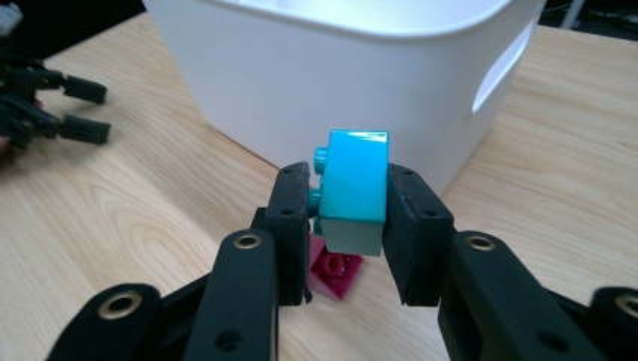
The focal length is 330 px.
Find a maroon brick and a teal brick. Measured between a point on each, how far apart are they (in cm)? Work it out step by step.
Maroon brick: pixel (336, 273), depth ≈ 20.2 cm
Teal brick: pixel (354, 193), depth ≈ 9.7 cm
Gap in the image plane ≈ 5.4 cm
Depth gap = 20.2 - 9.7 = 10.5 cm
Straight-line distance = sqrt(gap in the image plane^2 + depth gap^2) = sqrt(5.4^2 + 10.5^2) = 11.8 cm
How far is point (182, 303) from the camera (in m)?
0.07
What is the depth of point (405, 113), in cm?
14.7
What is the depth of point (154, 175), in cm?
30.2
